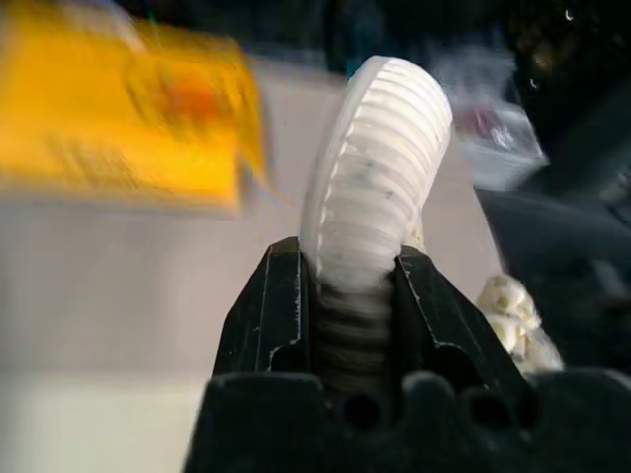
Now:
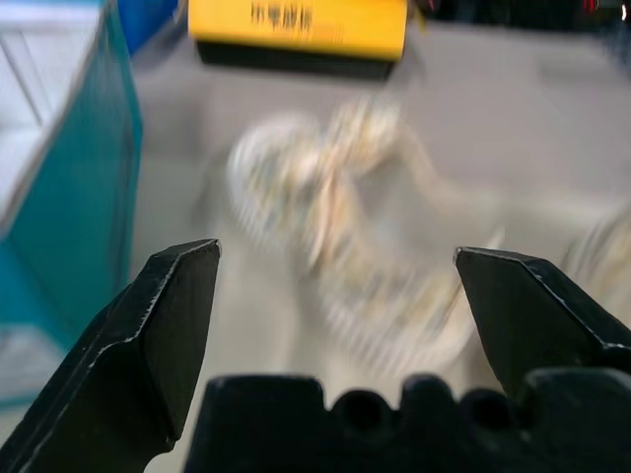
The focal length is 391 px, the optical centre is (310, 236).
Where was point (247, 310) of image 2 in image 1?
out of view
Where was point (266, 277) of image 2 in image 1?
out of view
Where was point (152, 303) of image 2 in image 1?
on the gripper
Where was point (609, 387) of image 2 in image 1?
on the gripper
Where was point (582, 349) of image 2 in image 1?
on the gripper
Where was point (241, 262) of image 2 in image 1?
out of view
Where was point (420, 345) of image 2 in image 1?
out of view
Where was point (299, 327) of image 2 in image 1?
out of view
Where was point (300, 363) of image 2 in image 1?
out of view
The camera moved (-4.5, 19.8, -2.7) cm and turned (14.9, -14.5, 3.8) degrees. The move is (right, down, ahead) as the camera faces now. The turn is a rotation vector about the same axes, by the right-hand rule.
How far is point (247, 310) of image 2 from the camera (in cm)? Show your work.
In image 1: out of view, so can't triangulate
Depth ≈ 18.8 cm
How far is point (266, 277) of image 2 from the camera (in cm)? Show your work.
In image 1: out of view, so can't triangulate
Depth ≈ 20.1 cm
